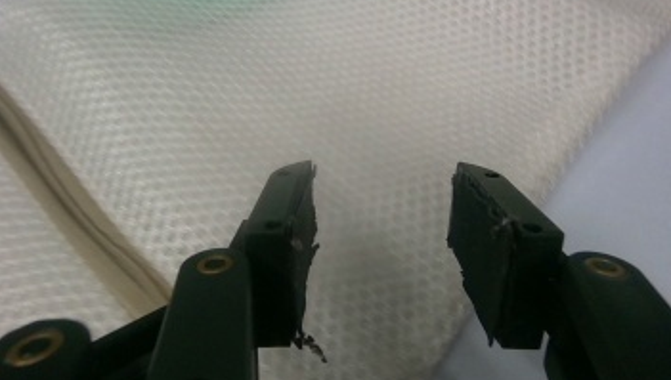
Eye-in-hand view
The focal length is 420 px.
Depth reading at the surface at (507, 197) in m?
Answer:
Roughly 0.083 metres
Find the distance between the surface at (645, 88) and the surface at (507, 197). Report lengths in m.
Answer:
Roughly 0.121 metres
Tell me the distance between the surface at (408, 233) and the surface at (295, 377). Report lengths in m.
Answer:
Roughly 0.053 metres
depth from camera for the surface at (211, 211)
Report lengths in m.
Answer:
Roughly 0.129 metres
